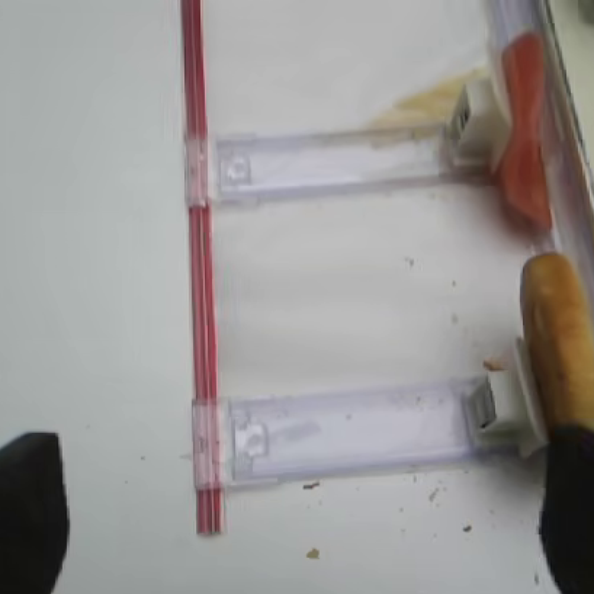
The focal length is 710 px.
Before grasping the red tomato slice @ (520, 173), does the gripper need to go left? No.
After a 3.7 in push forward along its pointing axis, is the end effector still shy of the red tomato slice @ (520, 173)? Yes.
